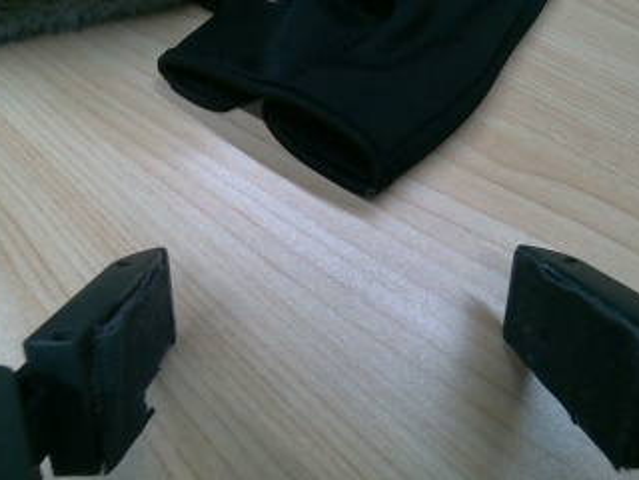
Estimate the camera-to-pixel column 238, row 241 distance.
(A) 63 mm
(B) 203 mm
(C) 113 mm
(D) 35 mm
C
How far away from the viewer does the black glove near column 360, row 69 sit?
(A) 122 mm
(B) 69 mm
A
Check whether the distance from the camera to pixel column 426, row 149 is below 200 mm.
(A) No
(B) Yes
B
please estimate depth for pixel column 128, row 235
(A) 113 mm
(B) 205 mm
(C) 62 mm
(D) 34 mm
A
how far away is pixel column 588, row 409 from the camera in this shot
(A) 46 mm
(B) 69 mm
B
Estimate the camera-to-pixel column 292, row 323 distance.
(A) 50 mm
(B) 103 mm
B
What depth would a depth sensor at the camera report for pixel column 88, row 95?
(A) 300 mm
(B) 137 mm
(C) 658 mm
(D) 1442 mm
B
